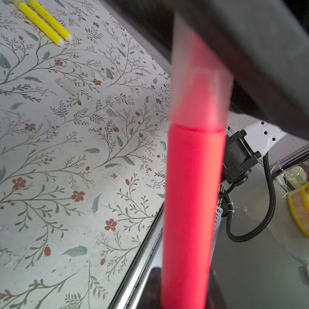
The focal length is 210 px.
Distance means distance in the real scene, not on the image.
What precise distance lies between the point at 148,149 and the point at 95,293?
0.260m

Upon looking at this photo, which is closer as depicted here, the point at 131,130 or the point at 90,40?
the point at 131,130

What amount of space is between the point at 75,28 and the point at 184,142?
588mm

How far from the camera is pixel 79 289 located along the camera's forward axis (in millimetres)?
278

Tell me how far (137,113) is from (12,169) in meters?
0.264

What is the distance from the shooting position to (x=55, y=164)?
0.345 m

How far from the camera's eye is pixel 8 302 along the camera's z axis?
9.60 inches

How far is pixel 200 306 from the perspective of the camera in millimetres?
67

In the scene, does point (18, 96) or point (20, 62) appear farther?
point (20, 62)

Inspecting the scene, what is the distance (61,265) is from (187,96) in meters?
0.297

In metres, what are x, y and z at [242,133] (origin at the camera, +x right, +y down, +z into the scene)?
(0.167, -0.038, 0.384)

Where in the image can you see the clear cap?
(198,96)

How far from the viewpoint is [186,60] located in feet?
0.162

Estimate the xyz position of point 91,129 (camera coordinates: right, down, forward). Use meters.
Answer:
(-0.113, -0.042, 0.411)

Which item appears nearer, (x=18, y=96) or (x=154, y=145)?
(x=18, y=96)

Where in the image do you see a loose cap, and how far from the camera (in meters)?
(69, 87), 0.434 meters

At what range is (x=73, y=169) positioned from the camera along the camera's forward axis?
35.5 centimetres

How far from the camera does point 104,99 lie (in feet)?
1.540

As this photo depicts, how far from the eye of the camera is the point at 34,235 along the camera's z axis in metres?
0.285
